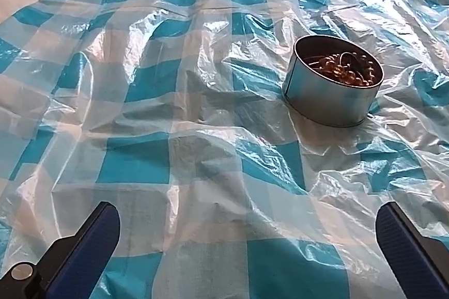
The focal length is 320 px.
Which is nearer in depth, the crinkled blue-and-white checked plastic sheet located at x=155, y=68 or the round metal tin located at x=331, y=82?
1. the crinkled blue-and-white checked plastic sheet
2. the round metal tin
2. the round metal tin
